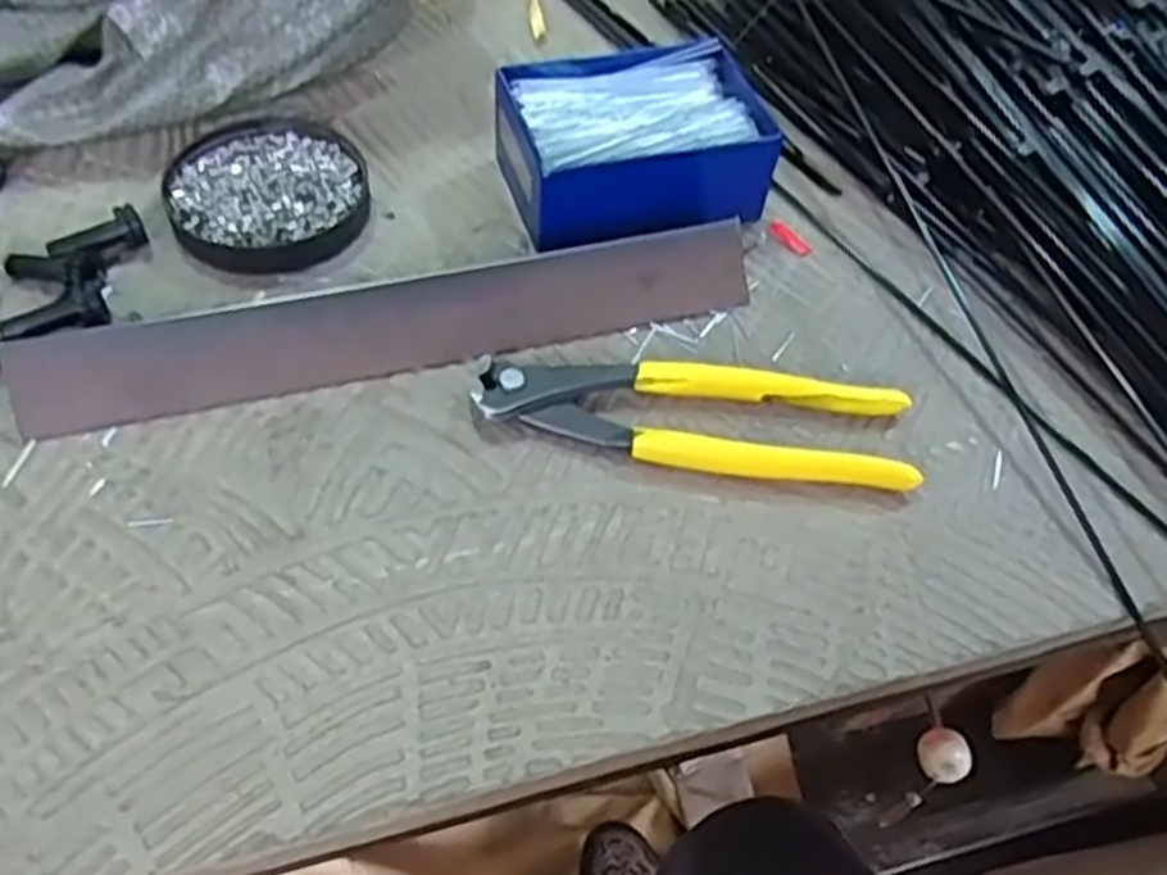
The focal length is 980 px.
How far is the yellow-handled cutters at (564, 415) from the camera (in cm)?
37.3
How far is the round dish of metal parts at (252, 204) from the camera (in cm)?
42.5
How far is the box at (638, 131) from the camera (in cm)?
43.7
